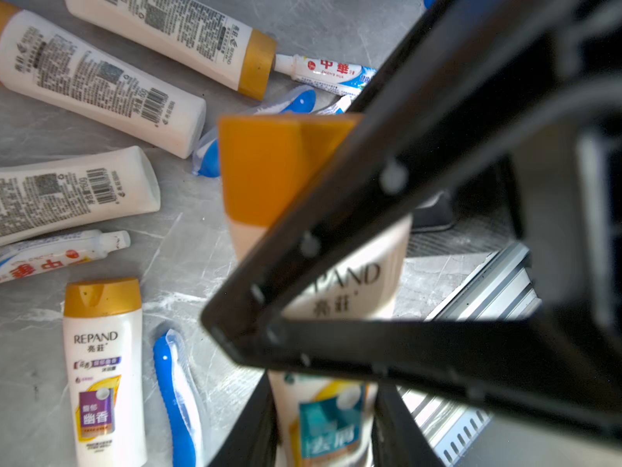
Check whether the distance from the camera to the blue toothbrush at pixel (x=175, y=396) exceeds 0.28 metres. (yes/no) No
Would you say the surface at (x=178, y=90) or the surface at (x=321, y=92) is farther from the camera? The surface at (x=321, y=92)
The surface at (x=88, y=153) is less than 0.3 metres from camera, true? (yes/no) Yes
